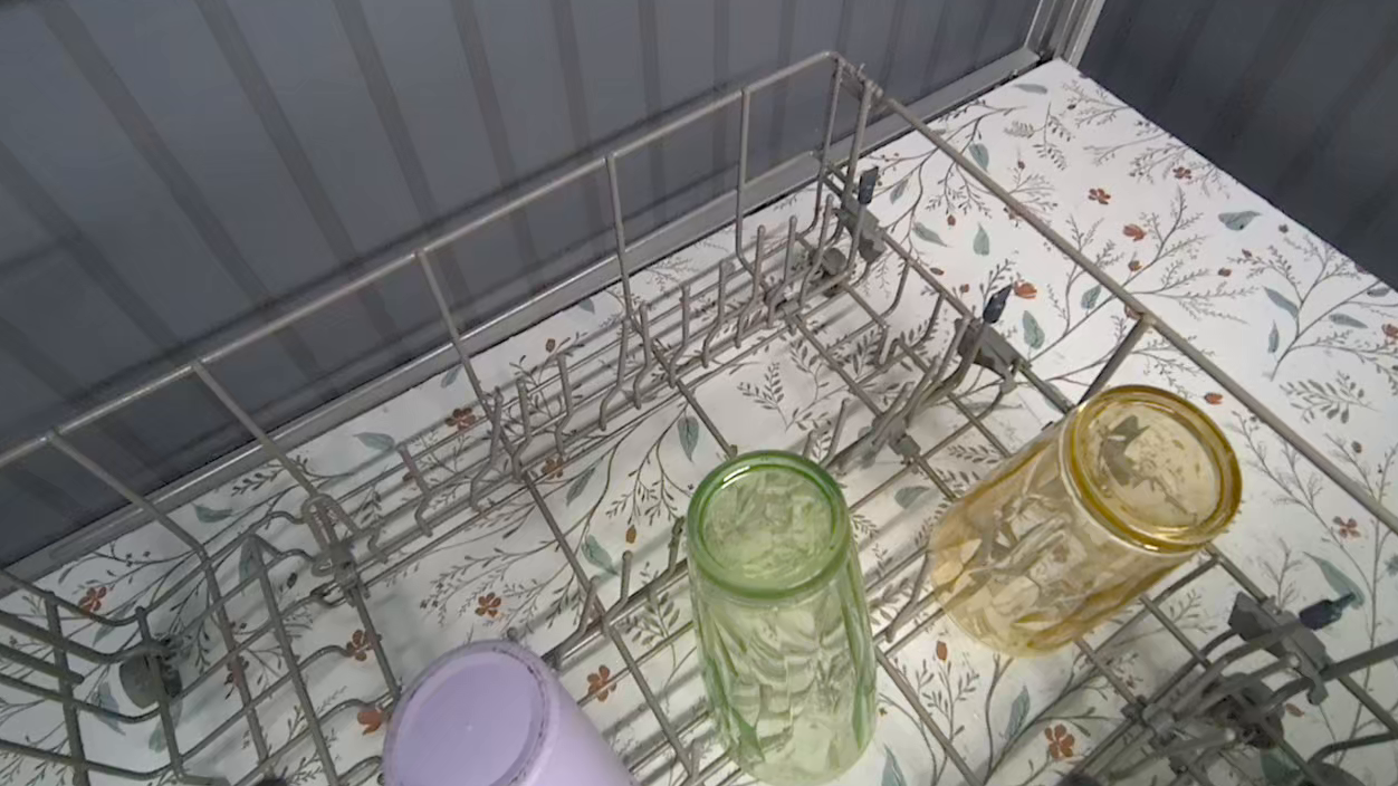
Prompt: After mirroring the image horizontally, which of the two has the smaller x coordinate, the green tumbler near (783, 625) or the amber tumbler near (1071, 535)?
[A] the amber tumbler
[B] the green tumbler
Response: A

Prompt: From the camera's view, to catch the amber tumbler near (1071, 535) before it topples sideways into the green tumbler near (783, 625), put the support on its right or left side?
[A] left
[B] right
Response: A

